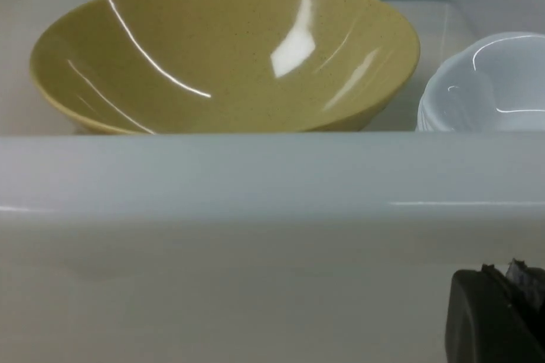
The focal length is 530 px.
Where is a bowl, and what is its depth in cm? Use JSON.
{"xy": [225, 56], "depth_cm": 40.6}
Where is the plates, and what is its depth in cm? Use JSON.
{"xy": [543, 85], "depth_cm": 27.3}
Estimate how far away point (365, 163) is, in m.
0.128
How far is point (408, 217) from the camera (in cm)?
11.8
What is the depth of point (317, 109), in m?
0.369
